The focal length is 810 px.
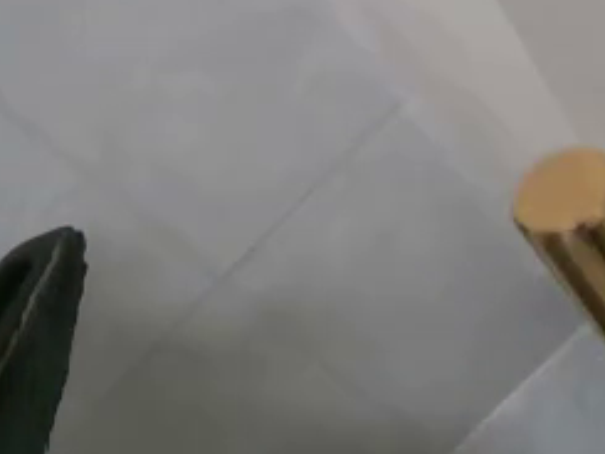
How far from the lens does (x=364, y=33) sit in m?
0.603

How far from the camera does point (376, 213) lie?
26.99 inches

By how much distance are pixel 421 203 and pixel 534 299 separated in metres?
0.191

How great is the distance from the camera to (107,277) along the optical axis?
624mm

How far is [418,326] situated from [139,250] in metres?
0.284

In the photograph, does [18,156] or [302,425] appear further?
[302,425]

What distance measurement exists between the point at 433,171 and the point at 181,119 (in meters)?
0.222

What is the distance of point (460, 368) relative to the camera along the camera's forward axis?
0.812m

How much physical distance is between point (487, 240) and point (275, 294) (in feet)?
0.679

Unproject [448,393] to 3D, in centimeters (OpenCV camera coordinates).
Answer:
(15.1, 17.2, 82.5)

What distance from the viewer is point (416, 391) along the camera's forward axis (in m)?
0.805

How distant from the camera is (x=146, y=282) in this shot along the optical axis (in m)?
0.639

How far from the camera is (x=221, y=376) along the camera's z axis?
70.9 cm

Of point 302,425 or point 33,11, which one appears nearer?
point 33,11

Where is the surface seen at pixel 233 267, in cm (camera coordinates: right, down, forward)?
(-5.5, 3.3, 66.1)

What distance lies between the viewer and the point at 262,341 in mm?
708

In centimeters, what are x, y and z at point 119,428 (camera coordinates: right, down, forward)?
(-15.7, 17.4, 69.7)

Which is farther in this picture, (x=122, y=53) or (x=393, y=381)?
(x=393, y=381)

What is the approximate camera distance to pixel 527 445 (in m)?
0.884

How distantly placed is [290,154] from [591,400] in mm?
471

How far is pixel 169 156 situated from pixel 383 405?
1.165 ft
